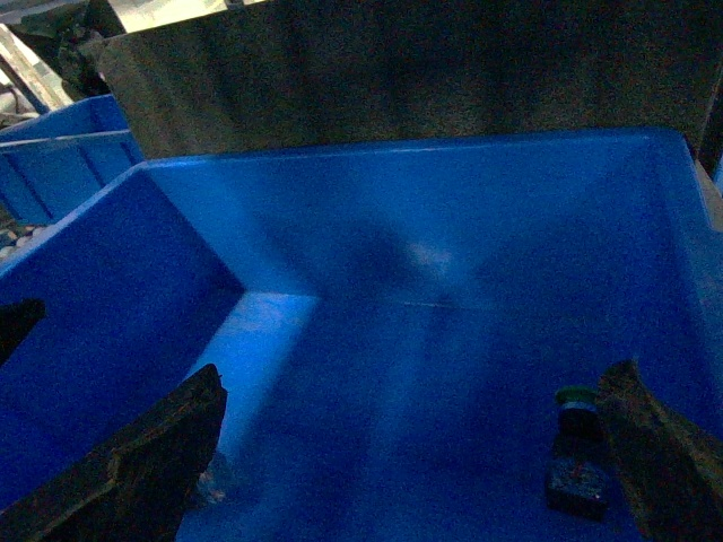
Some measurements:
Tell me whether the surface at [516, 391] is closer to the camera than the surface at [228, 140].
yes
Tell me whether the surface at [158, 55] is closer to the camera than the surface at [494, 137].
no
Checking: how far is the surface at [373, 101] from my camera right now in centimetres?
That's 34.1 cm.
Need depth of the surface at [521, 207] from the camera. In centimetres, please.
The camera is 33.4 cm from the surface at [521, 207].
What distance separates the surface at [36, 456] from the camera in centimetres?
Depth: 36.8 cm.
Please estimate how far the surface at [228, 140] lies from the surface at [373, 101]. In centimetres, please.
roughly 15.0 cm
